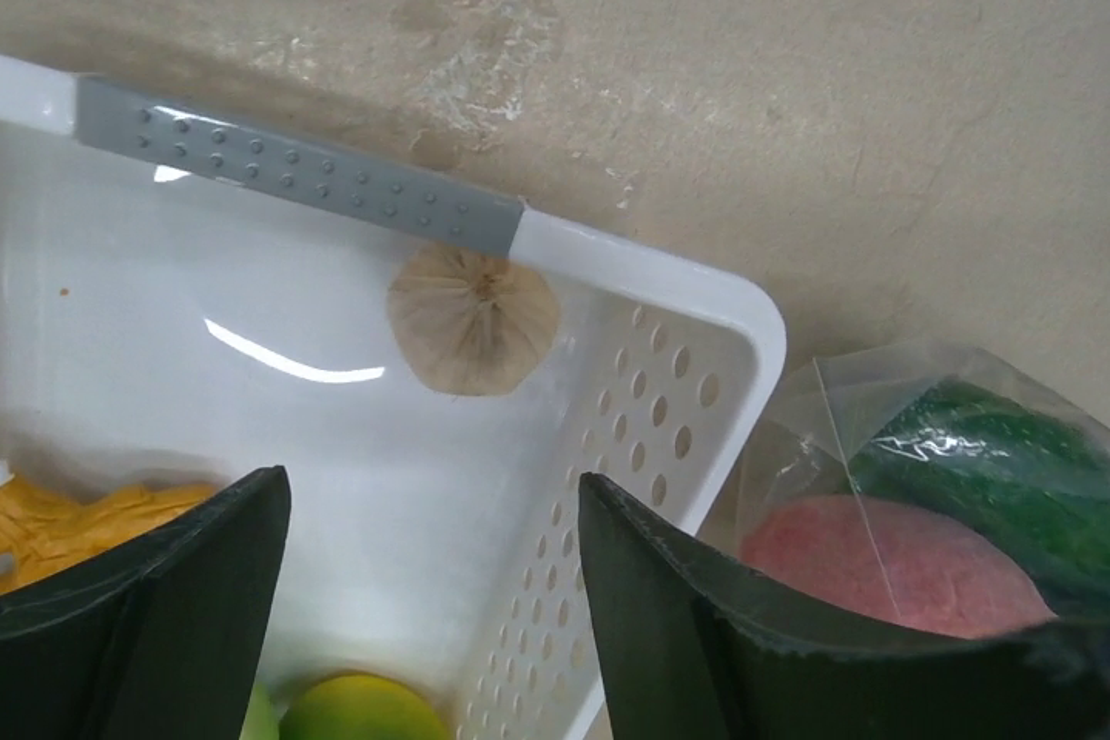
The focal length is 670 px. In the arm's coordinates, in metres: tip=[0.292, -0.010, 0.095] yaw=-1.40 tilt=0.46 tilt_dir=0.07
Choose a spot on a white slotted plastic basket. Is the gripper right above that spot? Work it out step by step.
White slotted plastic basket: at (94, 316)
Going straight down, the gripper lands at: (430, 350)
Error right in the image ~ -0.108 m
Error up in the image ~ 0.014 m
Image right, in the arm's axes = (cos(yaw), sin(yaw)) = (cos(-1.40), sin(-1.40)) = (0.170, -0.985)
Image up, in the arm's axes = (-sin(yaw), cos(yaw)) = (0.985, 0.170)
Move = error right * image right + error up * image up = -0.108 * (0.170, -0.985) + 0.014 * (0.985, 0.170) = (-0.005, 0.109) m
New position = tip + move = (0.292, -0.010) + (-0.005, 0.109) = (0.287, 0.099) m
Distance to move = sqrt((-0.005)**2 + 0.109**2) = 0.109 m
Lined up (within 0.02 m)? 0.109 >= 0.02, so no
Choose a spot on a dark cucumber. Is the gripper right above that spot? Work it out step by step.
Dark cucumber: at (988, 463)
Going straight down, the gripper lands at: (430, 350)
Error right in the image ~ 0.145 m
Error up in the image ~ -0.006 m
Image right, in the arm's axes = (cos(yaw), sin(yaw)) = (cos(-1.40), sin(-1.40)) = (0.170, -0.985)
Image up, in the arm's axes = (-sin(yaw), cos(yaw)) = (0.985, 0.170)
Move = error right * image right + error up * image up = 0.145 * (0.170, -0.985) + (-0.006) * (0.985, 0.170) = (0.019, -0.144) m
New position = tip + move = (0.292, -0.010) + (0.019, -0.144) = (0.311, -0.154) m
Distance to move = sqrt(0.019**2 + (-0.144)**2) = 0.145 m
Lined up (within 0.02 m)? 0.145 >= 0.02, so no
